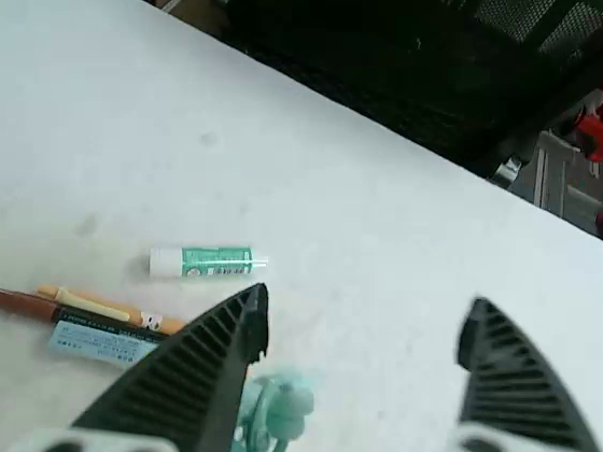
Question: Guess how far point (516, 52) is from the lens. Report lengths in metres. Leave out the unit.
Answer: 0.504

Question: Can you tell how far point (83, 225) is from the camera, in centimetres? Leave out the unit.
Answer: 34.0

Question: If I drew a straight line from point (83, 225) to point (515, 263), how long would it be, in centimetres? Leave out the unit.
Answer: 35.7

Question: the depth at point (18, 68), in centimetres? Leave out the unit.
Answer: 39.5

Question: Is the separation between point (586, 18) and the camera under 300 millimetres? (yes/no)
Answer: No

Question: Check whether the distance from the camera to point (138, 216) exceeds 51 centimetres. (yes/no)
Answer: No

